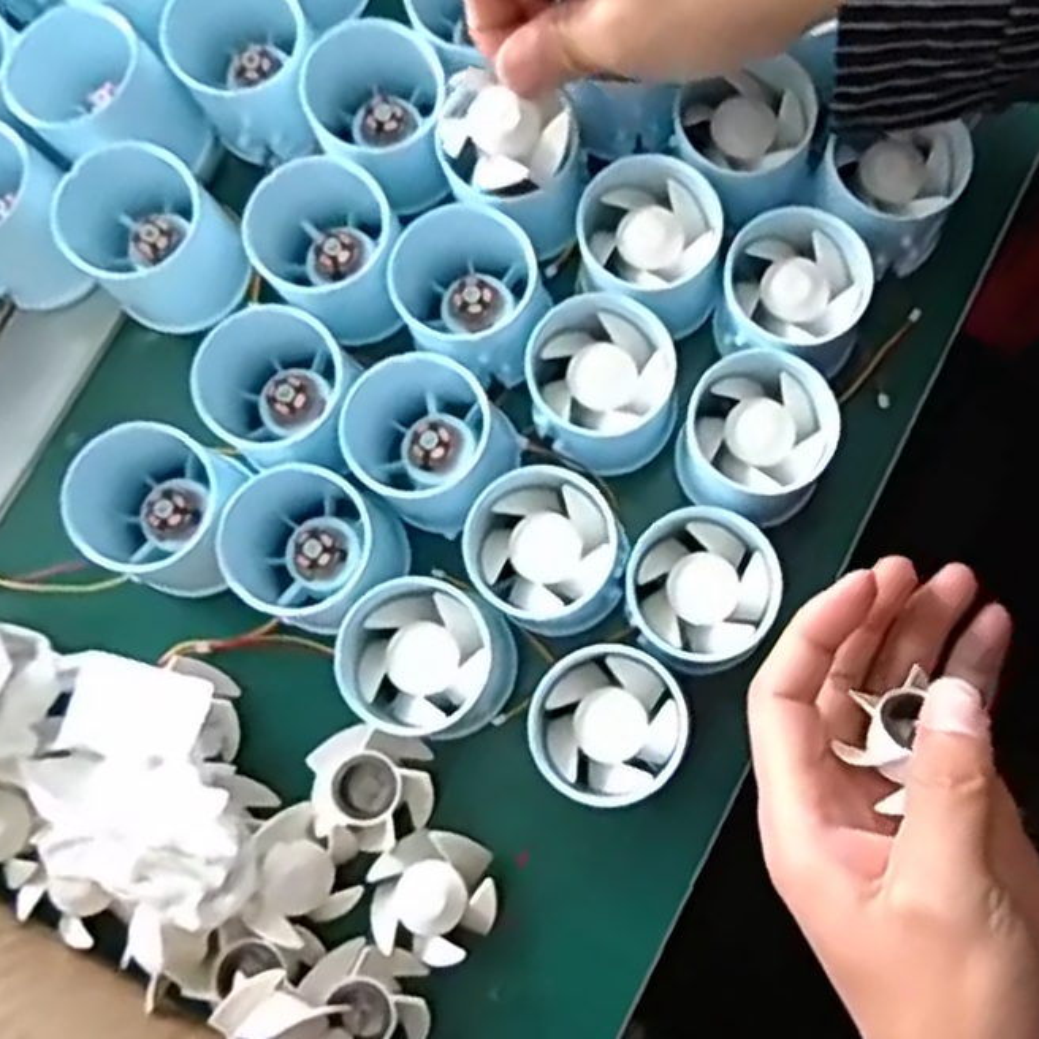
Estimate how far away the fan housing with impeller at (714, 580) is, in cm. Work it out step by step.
Edges: (703, 506), (703, 675)
Actual size ≈ 6.0 cm
Size in the image = 675 - 506 = 169 px
Focal length ≈ 1100 px
Distance = focal length * actual size / size in the image = 1100 * 6.0 / 169 = 39.1 cm
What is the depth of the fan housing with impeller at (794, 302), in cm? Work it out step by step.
Edges: (813, 207), (782, 350)
Actual size ≈ 5.4 cm
Size in the image = sqrt((813 - 782)^2 + (350 - 207)^2) = 146 px
Distance = focal length * actual size / size in the image = 1100 * 5.4 / 146 = 40.7 cm
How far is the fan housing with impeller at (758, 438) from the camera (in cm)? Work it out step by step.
Edges: (790, 353), (733, 511)
Actual size ≈ 6.1 cm
Size in the image = sqrt((790 - 733)^2 + (511 - 353)^2) = 168 px
Distance = focal length * actual size / size in the image = 1100 * 6.1 / 168 = 39.9 cm
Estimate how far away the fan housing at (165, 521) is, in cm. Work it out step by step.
Edges: (60, 487), (218, 519)
Actual size ≈ 5.7 cm
Size in the image = sqrt((218 - 60)^2 + (519 - 487)^2) = 161 px
Distance = focal length * actual size / size in the image = 1100 * 5.7 / 161 = 38.9 cm
